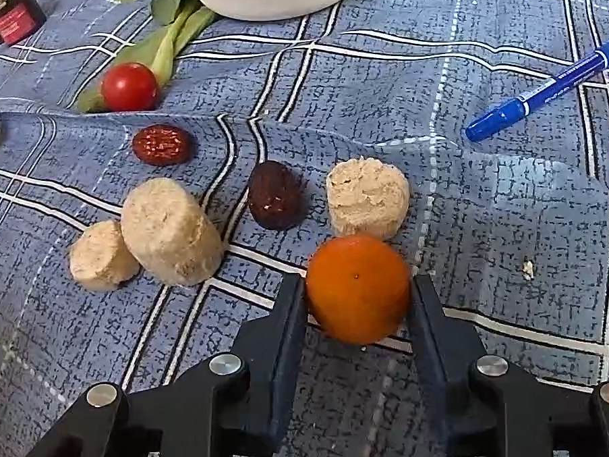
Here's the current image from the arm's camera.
Prompt: Sweeping the cherry tomato at pixel column 128, row 88 away from the orange at pixel column 357, row 279 means moving it which way in the image, left or right?
Response: left

Prompt: If the photo were rotated 180 degrees, which side of the cherry tomato at pixel column 128, row 88 would the orange at pixel column 357, row 279 be on, left or right?
Response: left

Prompt: If a photographer sorted just the cherry tomato at pixel column 128, row 88 and the orange at pixel column 357, row 279 into near and far layers, would the cherry tomato at pixel column 128, row 88 go in the foreground or the background?
Response: the background

